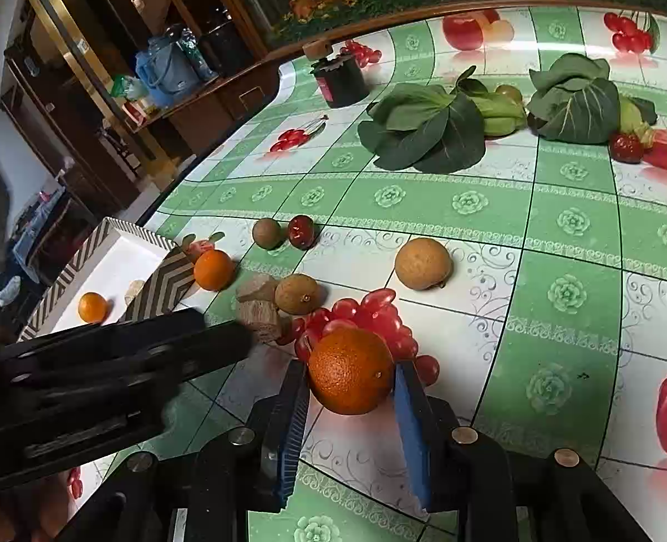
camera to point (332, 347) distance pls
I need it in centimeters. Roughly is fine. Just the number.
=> 11
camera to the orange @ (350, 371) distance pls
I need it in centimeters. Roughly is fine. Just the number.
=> 11
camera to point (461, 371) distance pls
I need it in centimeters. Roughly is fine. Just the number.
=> 14
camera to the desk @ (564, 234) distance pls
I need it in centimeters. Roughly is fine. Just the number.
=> 16
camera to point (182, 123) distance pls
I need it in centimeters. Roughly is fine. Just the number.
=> 147
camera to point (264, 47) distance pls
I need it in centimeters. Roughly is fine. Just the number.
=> 119
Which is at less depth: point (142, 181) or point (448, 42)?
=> point (448, 42)
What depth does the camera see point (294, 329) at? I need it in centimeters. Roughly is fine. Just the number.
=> 19
